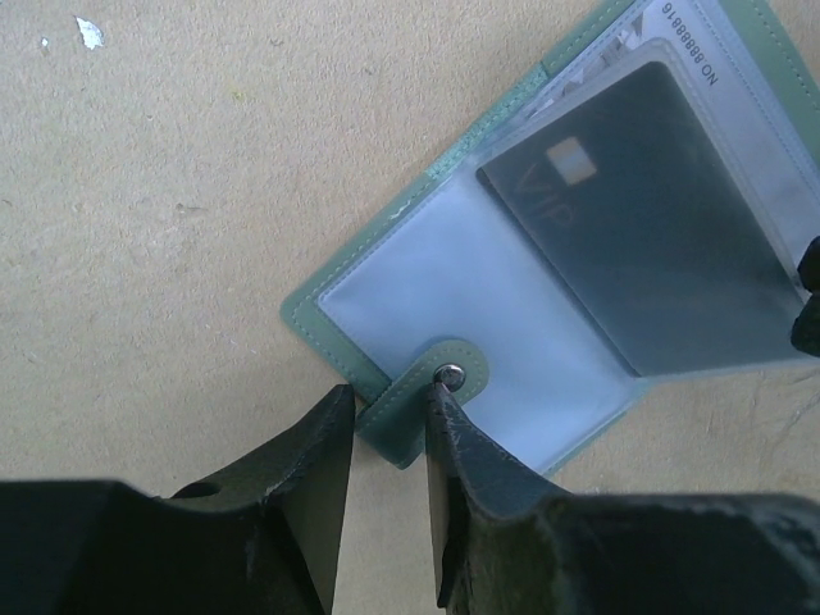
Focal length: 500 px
If you stood opposite the camera facing the lens, which side is the card holder at column 636, row 268 on, right or left?
Answer:
left
To protect a centred gripper from the grey credit card at column 624, row 192, on which side should a bumper pad go, right or left?
Answer:
right
If you cut the photo in half but wanted to keep the part of the card holder at column 636, row 268, which half would you throw away, left or right?
Answer:
left
Is it true that the grey credit card at column 624, row 192 is anywhere but the right half of the image?
Answer:
no
